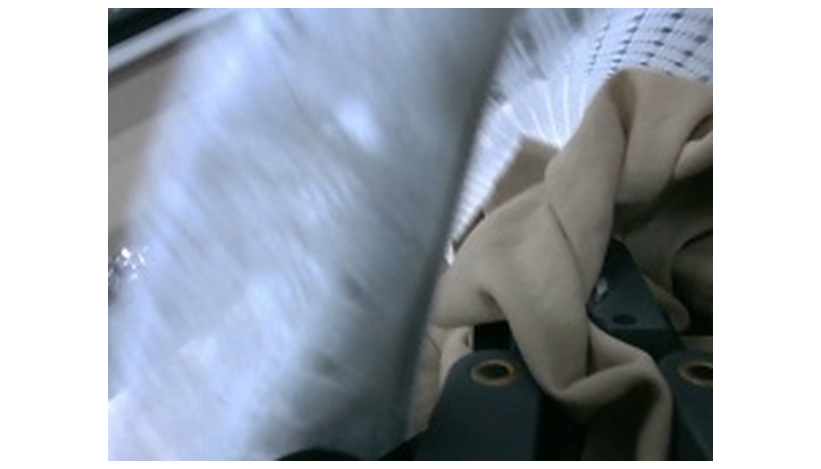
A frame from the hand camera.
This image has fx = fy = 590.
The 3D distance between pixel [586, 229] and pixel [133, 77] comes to 150.6 centimeters.
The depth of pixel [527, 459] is 5.7 centimeters.
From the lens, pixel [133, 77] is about 141.7 centimeters away.
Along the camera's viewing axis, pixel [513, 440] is 6.0 centimeters out.
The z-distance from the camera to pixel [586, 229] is 8.9 centimeters.
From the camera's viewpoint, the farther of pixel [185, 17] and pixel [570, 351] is pixel [185, 17].
